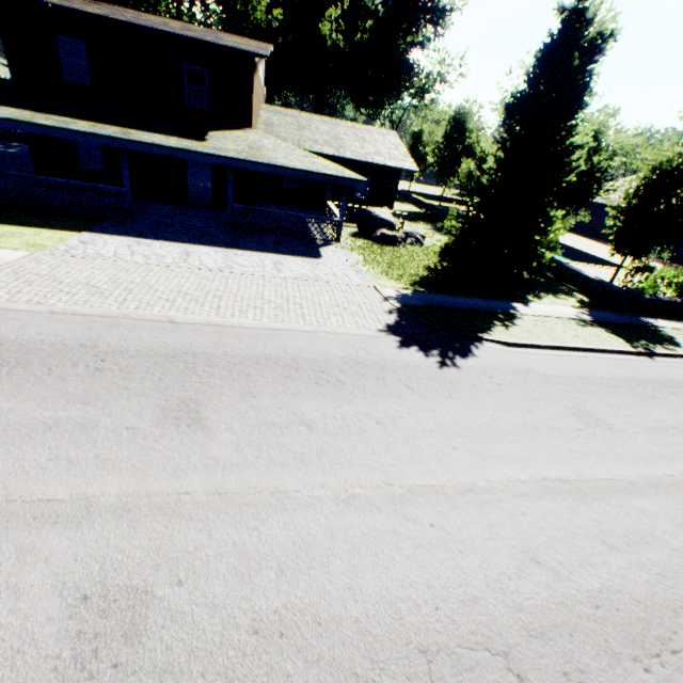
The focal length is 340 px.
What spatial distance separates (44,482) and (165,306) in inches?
191

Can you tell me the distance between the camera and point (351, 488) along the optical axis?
4.73m

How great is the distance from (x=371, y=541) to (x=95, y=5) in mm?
27370

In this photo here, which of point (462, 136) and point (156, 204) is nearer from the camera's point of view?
point (156, 204)

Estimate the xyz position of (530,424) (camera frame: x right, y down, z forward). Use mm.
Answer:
(3692, 1612, 6656)

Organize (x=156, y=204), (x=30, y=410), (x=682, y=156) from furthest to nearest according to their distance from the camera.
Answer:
1. (x=156, y=204)
2. (x=682, y=156)
3. (x=30, y=410)

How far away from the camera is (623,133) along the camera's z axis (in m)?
17.4

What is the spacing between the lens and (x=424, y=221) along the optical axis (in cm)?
2697

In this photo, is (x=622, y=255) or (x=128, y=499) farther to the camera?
(x=622, y=255)

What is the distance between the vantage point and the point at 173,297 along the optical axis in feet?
28.3

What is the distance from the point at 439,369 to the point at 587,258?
27.0m

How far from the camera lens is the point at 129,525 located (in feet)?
12.6

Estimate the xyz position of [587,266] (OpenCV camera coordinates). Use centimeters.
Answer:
(1606, -491, 2230)

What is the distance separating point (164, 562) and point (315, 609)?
163 centimetres

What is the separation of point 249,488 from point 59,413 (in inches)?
121

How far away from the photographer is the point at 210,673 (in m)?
2.91

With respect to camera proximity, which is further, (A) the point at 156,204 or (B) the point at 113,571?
(A) the point at 156,204

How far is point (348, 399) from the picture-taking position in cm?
636

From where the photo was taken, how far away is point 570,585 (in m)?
4.08

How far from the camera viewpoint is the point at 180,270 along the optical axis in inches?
407

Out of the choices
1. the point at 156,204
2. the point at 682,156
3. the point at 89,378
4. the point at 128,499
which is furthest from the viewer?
the point at 156,204

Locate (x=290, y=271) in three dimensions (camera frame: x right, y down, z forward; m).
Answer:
(-1.77, -2.44, 11.92)

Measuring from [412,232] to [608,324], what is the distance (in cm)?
1028
